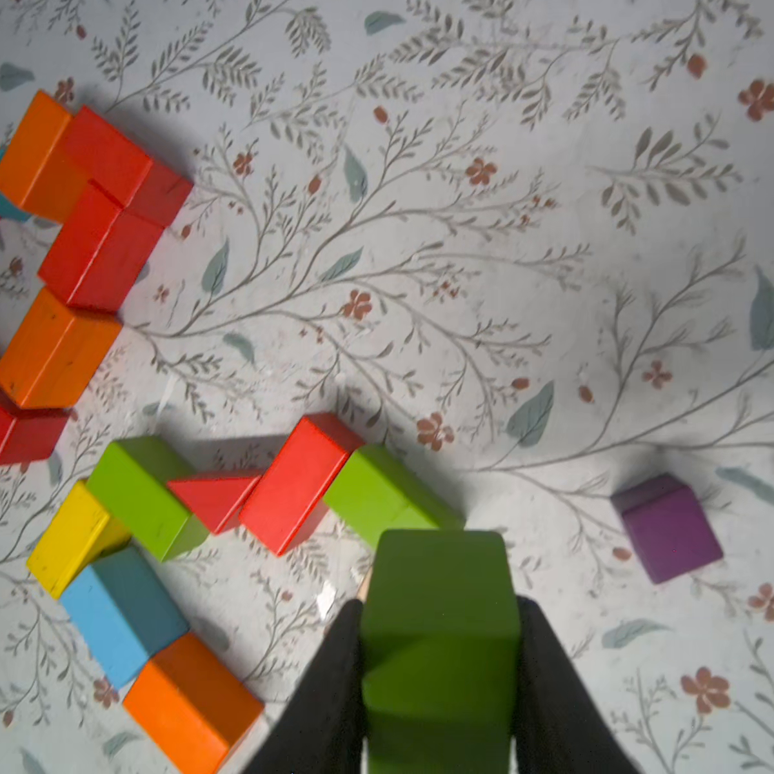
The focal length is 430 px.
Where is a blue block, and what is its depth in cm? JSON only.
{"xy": [123, 611], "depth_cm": 22.8}
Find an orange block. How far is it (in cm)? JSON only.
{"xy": [62, 340], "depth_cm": 24.2}
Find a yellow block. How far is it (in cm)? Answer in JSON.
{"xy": [84, 536], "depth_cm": 23.3}
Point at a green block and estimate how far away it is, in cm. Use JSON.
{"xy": [140, 463], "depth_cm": 22.9}
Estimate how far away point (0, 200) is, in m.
0.269
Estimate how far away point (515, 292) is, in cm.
21.8
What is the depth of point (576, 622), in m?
0.207
